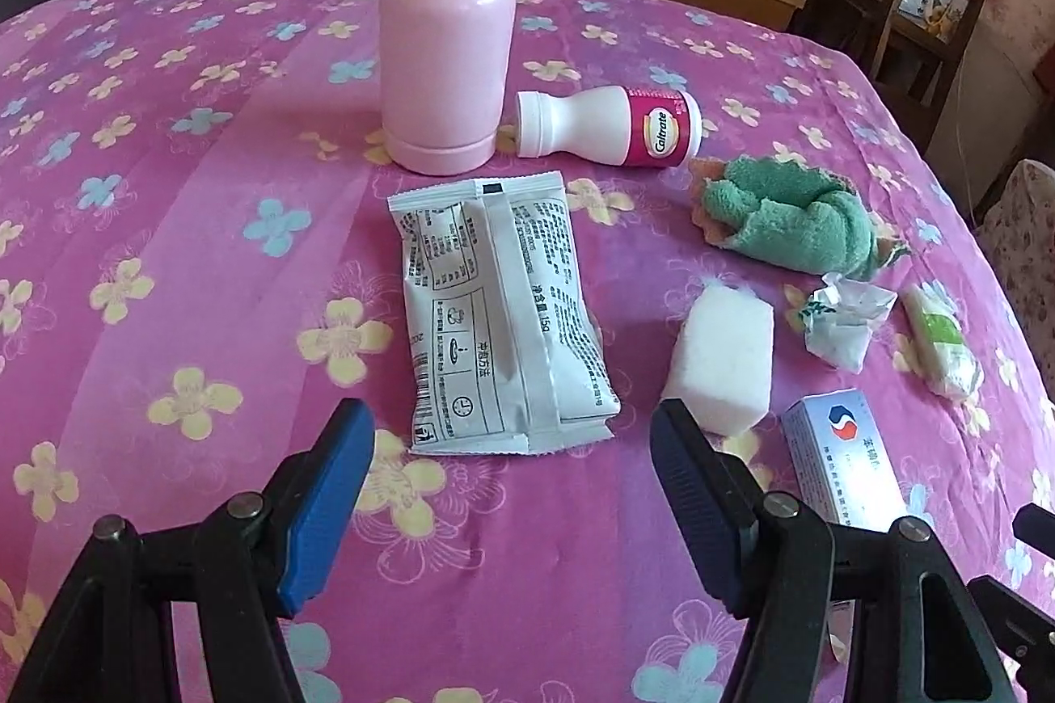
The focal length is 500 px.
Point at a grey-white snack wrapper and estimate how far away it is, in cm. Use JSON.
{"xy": [501, 314], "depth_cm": 18.6}
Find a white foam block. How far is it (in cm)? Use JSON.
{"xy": [723, 359], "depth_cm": 18.1}
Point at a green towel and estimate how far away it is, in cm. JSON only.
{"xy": [792, 213], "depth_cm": 23.8}
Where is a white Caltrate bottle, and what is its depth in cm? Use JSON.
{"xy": [610, 124], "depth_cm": 26.3}
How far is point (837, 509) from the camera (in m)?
0.154
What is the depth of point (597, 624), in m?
0.140
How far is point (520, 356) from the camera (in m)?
0.176
